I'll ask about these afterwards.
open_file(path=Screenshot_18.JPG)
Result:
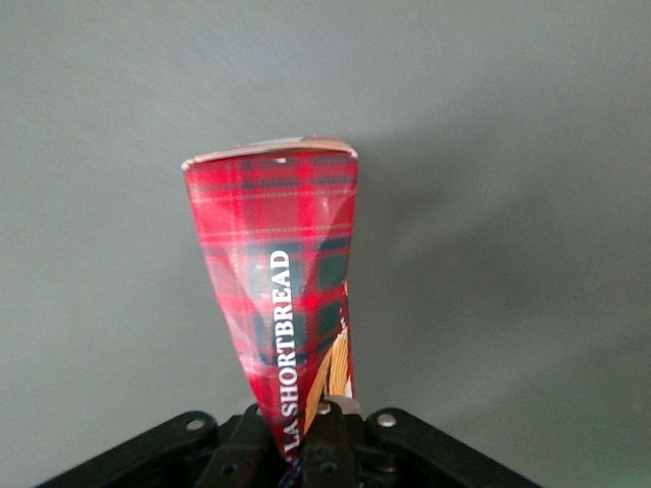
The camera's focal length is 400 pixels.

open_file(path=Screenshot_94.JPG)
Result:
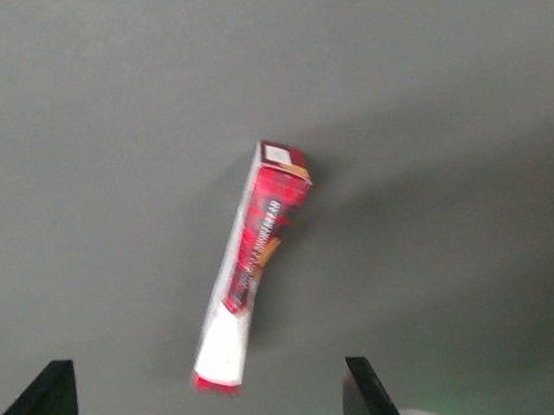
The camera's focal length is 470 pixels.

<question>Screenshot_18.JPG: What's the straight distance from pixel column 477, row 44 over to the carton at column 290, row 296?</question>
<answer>Approximately 0.195 metres.</answer>
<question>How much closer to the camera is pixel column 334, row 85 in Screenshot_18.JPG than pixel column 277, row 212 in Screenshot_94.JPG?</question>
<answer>0.130 metres.</answer>
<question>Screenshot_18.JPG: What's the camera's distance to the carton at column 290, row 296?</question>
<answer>Approximately 0.092 metres.</answer>
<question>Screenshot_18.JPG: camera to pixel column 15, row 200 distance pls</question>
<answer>Approximately 0.237 metres.</answer>
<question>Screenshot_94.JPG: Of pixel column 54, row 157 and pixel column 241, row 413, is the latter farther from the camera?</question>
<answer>Yes.</answer>
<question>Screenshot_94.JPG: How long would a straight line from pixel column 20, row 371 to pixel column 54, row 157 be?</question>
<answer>Approximately 0.254 metres.</answer>
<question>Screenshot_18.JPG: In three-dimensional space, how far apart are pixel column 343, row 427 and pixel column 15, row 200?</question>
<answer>Approximately 0.245 metres.</answer>
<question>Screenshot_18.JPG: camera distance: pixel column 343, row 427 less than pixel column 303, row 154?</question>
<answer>No.</answer>
